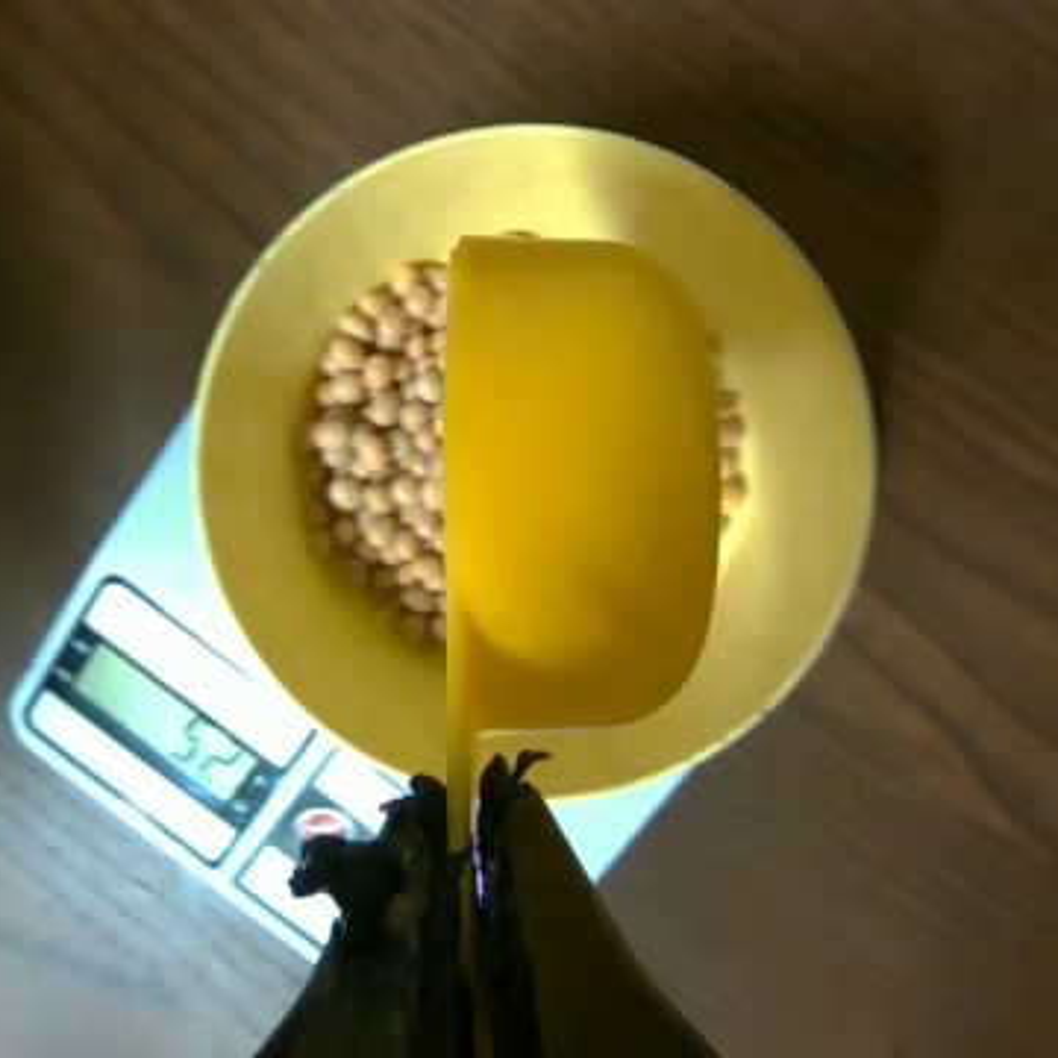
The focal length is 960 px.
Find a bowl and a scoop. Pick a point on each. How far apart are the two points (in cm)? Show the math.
Bowl: at (559, 180), depth ≈ 16.6 cm
Scoop: at (580, 380), depth ≈ 10.1 cm
Gap across the image ≈ 4.5 cm
Depth gap = 16.6 - 10.1 = 6.5 cm
Total distance = √(gap across the image² + depth gap²) = √(4.5² + 6.5²) = 7.9 cm
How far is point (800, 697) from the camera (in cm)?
24.7
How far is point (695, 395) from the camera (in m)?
0.107
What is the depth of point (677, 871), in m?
0.257
